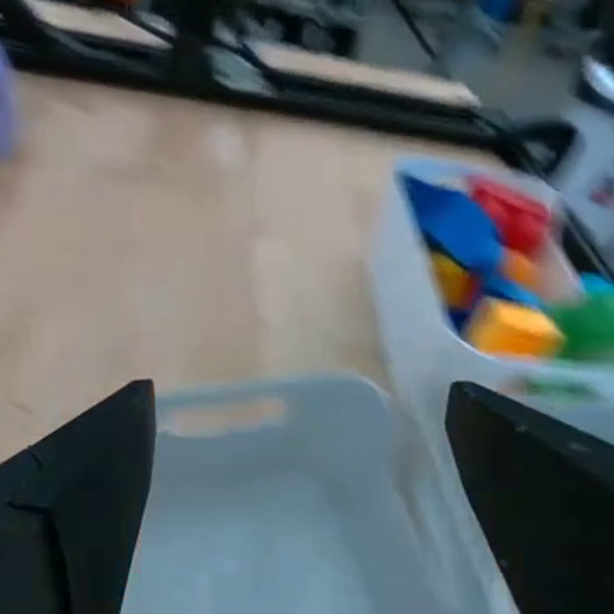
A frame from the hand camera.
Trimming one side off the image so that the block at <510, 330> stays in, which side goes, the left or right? left
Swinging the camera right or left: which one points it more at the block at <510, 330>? right
